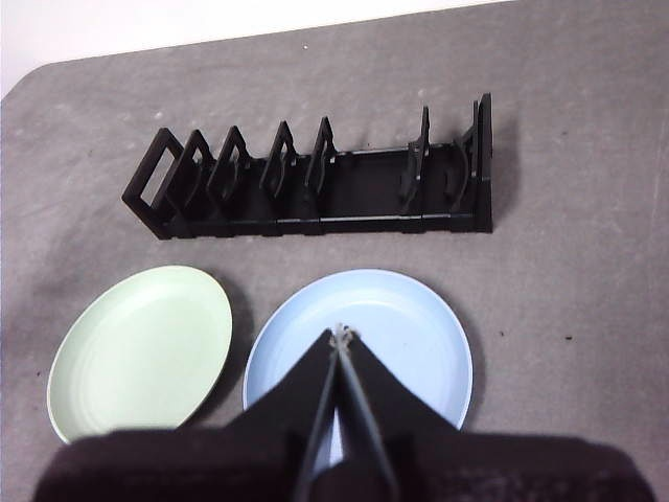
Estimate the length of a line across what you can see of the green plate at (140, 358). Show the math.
True size ~ 18.7 cm
Opposite edges: (54, 362), (230, 339)
Apparent size = sqrt((230 - 54)**2 + (362 - 339)**2) = 177 px
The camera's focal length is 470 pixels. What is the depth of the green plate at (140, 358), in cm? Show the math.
Depth = focal length * true size / apparent size = 470 * 18.7 / 177 = 49.7 cm
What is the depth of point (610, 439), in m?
0.35
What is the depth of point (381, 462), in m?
0.08
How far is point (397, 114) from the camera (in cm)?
61.5
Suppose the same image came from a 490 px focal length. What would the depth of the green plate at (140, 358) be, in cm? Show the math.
Depth = focal length * true size / apparent size = 490 * 18.7 / 177 = 51.8 cm
